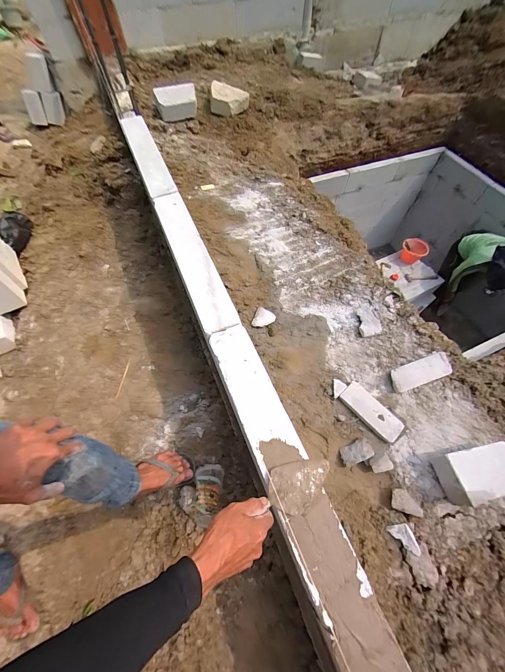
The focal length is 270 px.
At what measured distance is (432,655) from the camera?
0.647 meters

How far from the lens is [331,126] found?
1.729 m

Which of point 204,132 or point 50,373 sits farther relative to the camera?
point 204,132

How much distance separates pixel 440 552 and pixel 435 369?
1.518 ft

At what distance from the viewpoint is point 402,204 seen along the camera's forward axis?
229.1 cm

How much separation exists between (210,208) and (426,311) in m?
1.993

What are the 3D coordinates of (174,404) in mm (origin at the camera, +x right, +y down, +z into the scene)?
(-270, 237, 941)

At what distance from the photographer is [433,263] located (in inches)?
93.74

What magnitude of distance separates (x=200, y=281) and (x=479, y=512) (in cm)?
91.8

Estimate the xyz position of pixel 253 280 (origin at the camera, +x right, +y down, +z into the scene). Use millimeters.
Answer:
(3, -214, 1043)

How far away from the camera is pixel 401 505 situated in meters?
0.690

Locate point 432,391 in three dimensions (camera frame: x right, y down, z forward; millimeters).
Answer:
(558, 174, 845)

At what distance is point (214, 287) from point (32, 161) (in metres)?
1.687

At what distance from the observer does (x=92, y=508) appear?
0.875 meters

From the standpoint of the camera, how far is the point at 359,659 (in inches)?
15.92

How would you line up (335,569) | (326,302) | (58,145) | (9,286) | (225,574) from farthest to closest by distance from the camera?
(58,145) > (9,286) > (326,302) > (335,569) > (225,574)

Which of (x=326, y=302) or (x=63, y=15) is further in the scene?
(x=63, y=15)

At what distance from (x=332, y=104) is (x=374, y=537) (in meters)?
2.257

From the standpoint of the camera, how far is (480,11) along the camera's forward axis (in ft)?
5.142

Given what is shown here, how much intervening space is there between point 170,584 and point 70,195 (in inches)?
70.60

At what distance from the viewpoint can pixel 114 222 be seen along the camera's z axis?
1.307 metres

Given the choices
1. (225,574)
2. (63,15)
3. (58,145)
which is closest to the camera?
(225,574)
